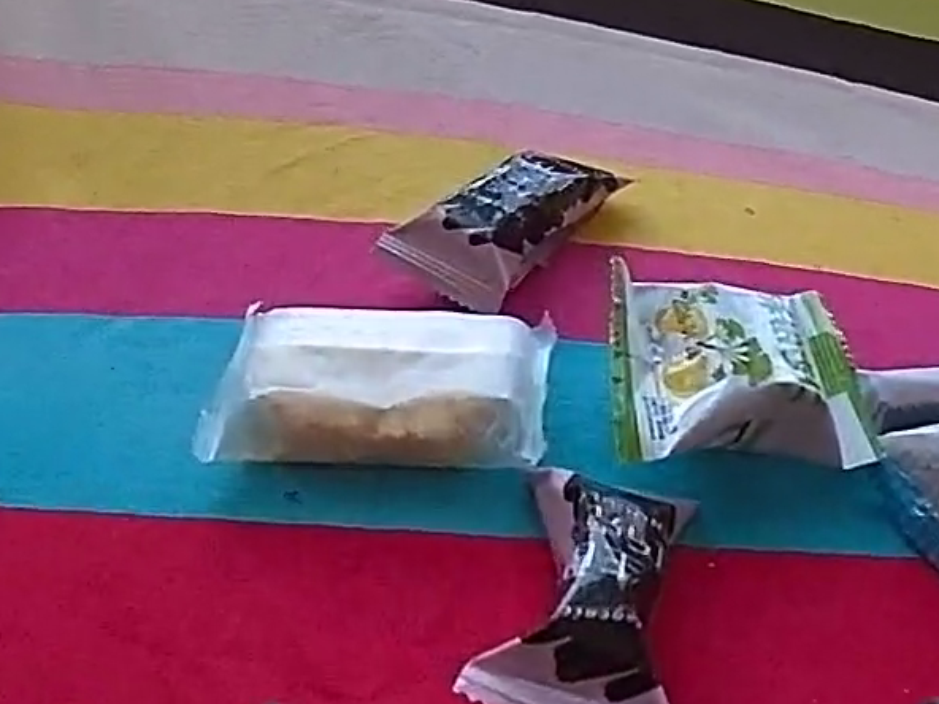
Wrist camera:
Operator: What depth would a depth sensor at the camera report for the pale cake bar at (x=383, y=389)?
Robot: 0.218 m from the camera.
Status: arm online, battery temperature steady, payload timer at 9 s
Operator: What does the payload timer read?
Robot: 9 s
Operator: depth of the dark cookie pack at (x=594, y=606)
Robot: 0.174 m or so.
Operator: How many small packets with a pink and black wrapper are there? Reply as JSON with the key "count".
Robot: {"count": 2}
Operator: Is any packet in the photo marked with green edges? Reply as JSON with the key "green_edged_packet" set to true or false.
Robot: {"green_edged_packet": true}
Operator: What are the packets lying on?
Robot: They are lying on a cloth-like surface with wide, brightly coloured stripes.
